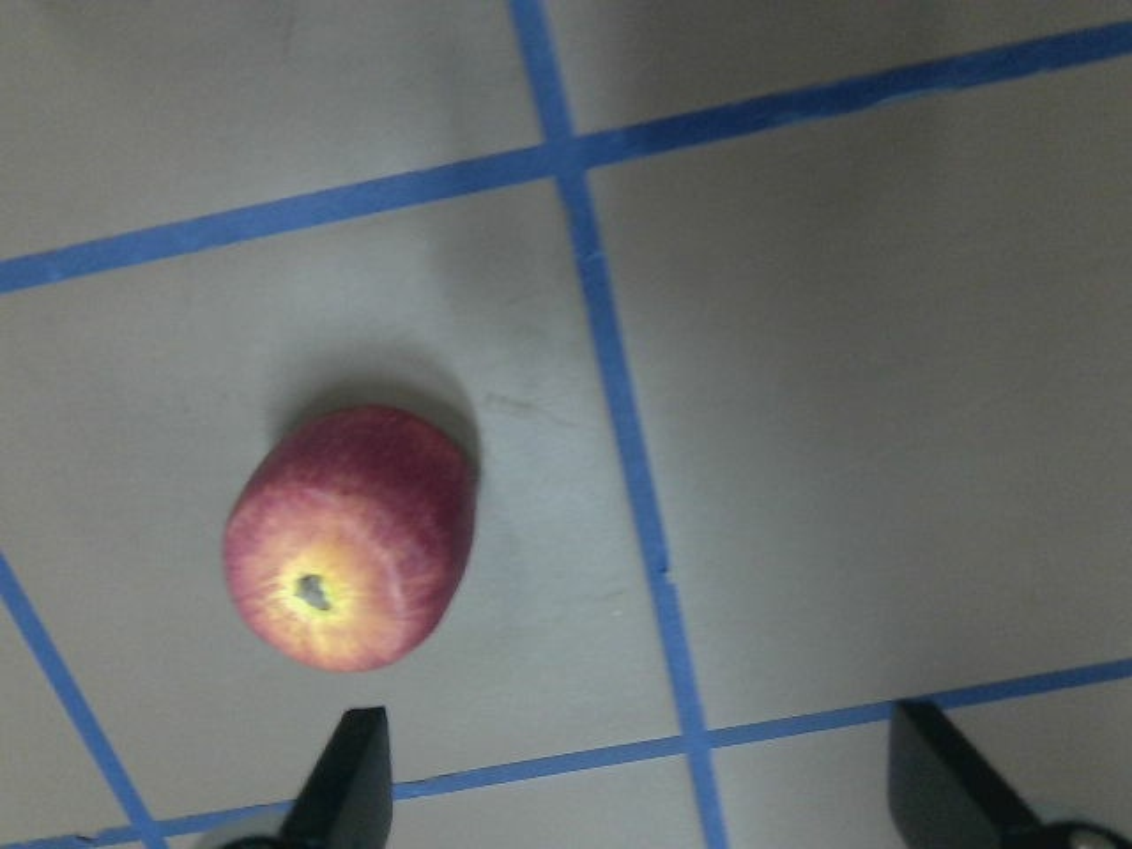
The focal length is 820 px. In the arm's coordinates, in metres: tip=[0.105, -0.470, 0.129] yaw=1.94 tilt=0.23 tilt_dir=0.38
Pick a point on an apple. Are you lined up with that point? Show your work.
Apple: pixel (347, 531)
Going straight down, the gripper lands at: (605, 458)
Offset right in the image ≈ -0.075 m
Offset up in the image ≈ 0.005 m (as if seen from straight overhead; perspective puts the point's pixel below the landing spot)
Image right, in the arm's axes = (cos(yaw), sin(yaw)) = (cos(1.94), sin(1.94)) = (-0.361, 0.933)
Image up, in the arm's axes = (-sin(yaw), cos(yaw)) = (-0.933, -0.361)
Move = offset right × image right + offset up × image up = -0.075 × (-0.361, 0.933) + 0.005 × (-0.933, -0.361) = (0.022, -0.072) m
New position = tip + move = (0.105, -0.470) + (0.022, -0.072) = (0.127, -0.542) m
Length of the move = √(0.022² + (-0.072)²) = 0.075 m
Lined up (within 0.02 m)? 0.075 ≥ 0.02, so no
